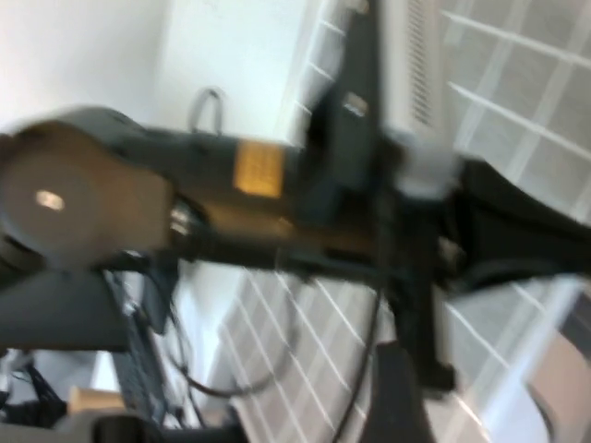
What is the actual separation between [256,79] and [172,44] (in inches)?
17.54

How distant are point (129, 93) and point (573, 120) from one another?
1.090 meters

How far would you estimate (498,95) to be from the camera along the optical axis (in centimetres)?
34.8

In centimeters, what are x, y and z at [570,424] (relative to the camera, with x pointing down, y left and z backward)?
(8.7, -12.6, -25.7)

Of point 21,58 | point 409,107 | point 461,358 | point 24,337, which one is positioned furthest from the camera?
point 21,58

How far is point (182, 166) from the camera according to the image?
0.759 feet

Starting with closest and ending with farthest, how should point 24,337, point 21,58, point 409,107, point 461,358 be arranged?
point 409,107, point 461,358, point 24,337, point 21,58

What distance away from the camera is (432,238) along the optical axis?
0.218m

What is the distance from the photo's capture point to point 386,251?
0.216 m

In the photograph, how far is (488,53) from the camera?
14.15 inches

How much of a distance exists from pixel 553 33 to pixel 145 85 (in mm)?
1051

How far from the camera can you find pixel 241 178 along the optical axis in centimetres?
23.3

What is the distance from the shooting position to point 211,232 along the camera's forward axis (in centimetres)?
23.8

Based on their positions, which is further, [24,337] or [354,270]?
[24,337]

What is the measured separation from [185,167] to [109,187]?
32 millimetres

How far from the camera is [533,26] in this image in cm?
33.0

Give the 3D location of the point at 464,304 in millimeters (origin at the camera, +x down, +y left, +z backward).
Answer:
(44, -107, -354)

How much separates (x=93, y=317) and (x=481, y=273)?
2.210 feet

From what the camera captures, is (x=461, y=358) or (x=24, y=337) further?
(x=24, y=337)

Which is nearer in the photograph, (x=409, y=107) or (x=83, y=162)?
(x=409, y=107)

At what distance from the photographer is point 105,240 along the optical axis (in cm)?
23.6

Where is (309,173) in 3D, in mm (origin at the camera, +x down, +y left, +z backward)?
(-25, -7, -229)

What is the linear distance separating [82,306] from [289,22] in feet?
1.602
